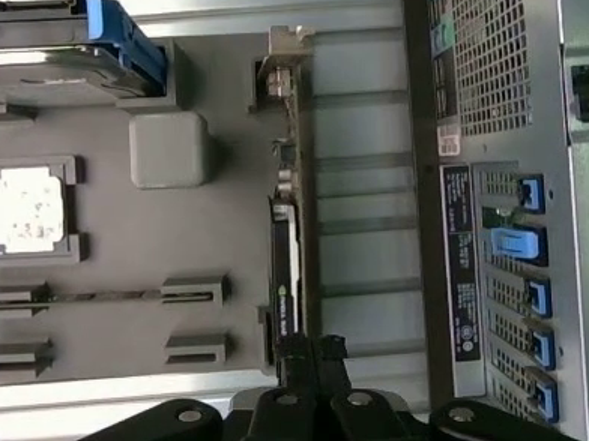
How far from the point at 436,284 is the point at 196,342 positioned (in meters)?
0.149

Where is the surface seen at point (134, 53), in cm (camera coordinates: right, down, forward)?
(-6.9, -7.3, 25.0)

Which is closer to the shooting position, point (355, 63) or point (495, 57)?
point (495, 57)

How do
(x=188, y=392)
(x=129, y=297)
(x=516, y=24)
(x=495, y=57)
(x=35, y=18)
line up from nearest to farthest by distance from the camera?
(x=35, y=18)
(x=516, y=24)
(x=495, y=57)
(x=129, y=297)
(x=188, y=392)

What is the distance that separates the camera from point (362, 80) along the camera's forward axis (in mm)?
371

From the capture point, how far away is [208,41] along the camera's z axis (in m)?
0.359

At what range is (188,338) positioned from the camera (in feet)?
1.208

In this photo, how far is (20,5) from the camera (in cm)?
20.9

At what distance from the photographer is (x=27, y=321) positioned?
368mm

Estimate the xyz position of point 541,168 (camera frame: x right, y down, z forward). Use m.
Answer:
(0.095, -0.020, 0.229)

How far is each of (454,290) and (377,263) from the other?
0.050 metres

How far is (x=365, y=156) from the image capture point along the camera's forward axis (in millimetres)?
376

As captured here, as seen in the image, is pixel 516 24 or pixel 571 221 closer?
pixel 571 221

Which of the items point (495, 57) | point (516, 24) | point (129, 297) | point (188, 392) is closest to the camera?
point (516, 24)

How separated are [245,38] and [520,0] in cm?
17.8

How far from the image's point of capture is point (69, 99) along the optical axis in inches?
12.61

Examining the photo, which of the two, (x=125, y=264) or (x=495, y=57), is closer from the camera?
(x=495, y=57)

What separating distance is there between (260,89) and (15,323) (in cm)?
21.1

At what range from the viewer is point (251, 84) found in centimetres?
32.3

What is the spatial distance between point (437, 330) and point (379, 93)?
0.497 feet

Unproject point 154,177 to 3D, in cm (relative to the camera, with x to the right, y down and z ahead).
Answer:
(-5.4, -1.6, 22.4)

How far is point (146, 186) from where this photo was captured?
8.88 inches

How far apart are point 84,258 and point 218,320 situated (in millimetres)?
91
